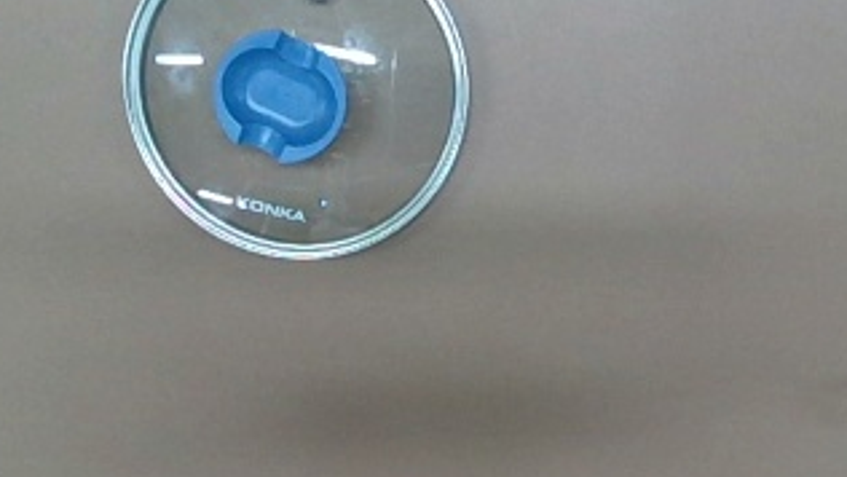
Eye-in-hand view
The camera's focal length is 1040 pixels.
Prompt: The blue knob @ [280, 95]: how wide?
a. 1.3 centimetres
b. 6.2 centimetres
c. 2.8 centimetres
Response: b. 6.2 centimetres

